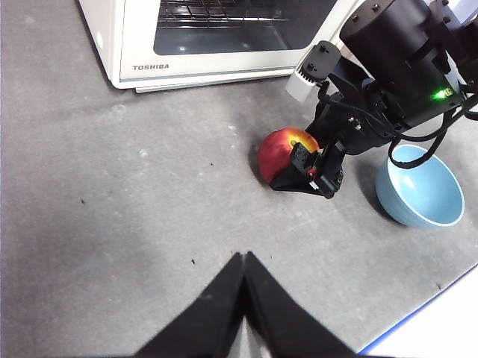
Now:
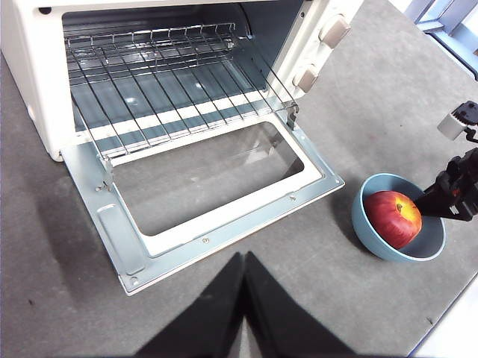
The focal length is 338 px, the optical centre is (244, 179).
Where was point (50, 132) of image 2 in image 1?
[116, 55]
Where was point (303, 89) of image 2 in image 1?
hidden
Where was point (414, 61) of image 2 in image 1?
hidden
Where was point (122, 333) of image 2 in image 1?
[158, 240]
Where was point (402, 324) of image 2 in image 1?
[412, 283]
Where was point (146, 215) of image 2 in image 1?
[187, 149]
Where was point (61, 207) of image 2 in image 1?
[114, 130]
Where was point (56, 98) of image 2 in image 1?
[129, 21]
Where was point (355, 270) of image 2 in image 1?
[372, 229]
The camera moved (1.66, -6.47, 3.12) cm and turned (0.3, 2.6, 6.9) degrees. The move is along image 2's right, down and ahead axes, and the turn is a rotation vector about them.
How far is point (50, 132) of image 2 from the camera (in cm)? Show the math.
In image 1: (116, 55)
Lens distortion: small
Corrected for the turn = (116, 55) rotated by (-0.3, -2.6, -6.9) degrees = (84, 72)
Parallax in y = 72 - 132 = -60 px
Pixels from centre = 72 - 179 = -107 px
Depth = (focal length · move down - pixels from centre · move ahead) / parallax = (338 · (-6.47) - (-107) · 3.12) / (-60) = (-2186.86 - (-333.84)) / (-60) = -1853.02 / (-60) = 30.9 cm
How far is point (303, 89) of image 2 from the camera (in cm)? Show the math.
In image 1: hidden, so can't triangulate
Depth ≈ 49.2 cm
